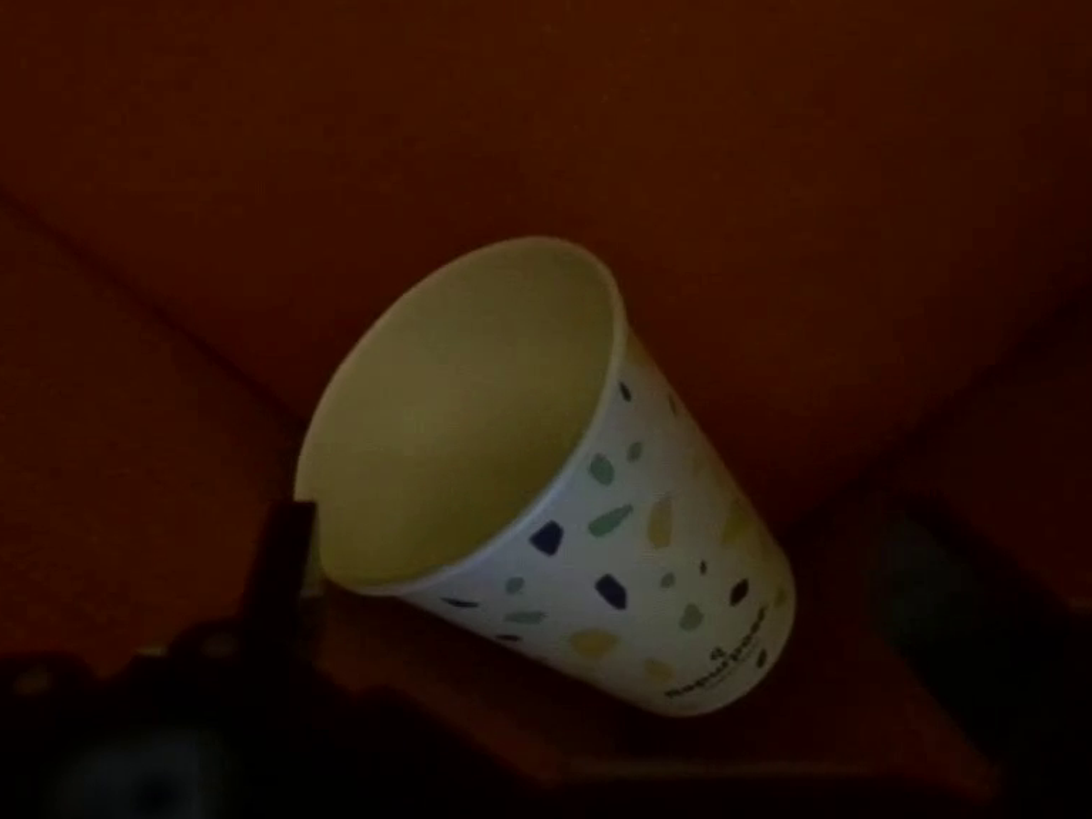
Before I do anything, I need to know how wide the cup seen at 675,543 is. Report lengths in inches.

2.9 inches

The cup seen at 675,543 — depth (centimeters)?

22.4 centimeters

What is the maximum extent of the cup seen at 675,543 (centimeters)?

12.0 centimeters

